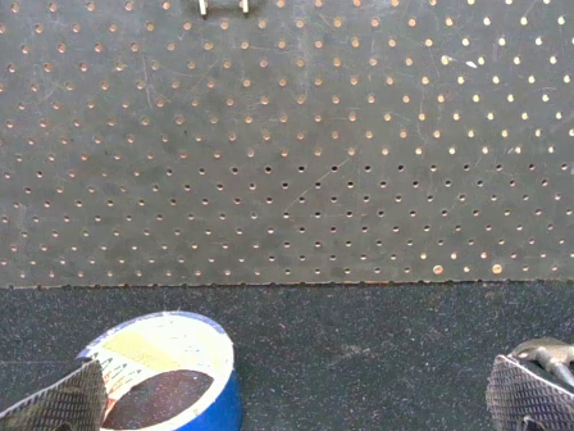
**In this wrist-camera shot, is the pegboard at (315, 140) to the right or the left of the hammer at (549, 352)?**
left

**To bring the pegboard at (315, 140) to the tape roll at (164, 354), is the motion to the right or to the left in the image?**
left

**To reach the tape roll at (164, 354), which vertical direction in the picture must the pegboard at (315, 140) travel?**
down

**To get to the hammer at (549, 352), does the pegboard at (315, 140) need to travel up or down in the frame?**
down

